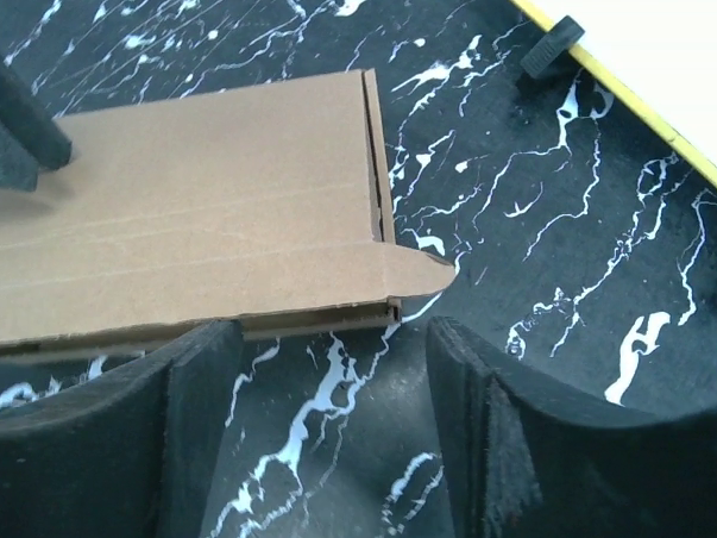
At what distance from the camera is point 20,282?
0.183 m

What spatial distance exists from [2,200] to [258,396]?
0.493 ft

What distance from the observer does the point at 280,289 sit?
16.1 centimetres

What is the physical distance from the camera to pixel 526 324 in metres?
0.225

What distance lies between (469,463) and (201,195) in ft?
0.494

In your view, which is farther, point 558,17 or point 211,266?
point 558,17

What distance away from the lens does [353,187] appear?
0.185m

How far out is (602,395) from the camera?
210mm

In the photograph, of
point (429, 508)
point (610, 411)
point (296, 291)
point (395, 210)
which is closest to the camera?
point (610, 411)

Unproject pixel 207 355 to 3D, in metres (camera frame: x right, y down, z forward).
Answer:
(-0.039, 0.022, 0.120)

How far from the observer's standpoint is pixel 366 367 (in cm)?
22.6

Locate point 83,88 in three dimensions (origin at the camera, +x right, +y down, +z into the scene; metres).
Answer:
(-0.181, -0.119, 0.305)

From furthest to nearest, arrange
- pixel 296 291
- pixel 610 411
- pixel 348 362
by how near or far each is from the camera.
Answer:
1. pixel 348 362
2. pixel 296 291
3. pixel 610 411

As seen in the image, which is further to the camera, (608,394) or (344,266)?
(608,394)

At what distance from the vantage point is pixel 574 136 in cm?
25.4

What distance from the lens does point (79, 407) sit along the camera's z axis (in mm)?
74

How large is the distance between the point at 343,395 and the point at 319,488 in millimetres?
42

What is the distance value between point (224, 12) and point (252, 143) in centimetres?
15.8

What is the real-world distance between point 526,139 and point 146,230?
199 millimetres

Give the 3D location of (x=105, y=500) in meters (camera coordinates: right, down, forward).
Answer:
(-0.039, 0.036, 0.071)

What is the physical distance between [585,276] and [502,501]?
0.170 m

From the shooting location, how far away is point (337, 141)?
0.672 feet

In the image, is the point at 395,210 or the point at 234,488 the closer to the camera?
the point at 234,488
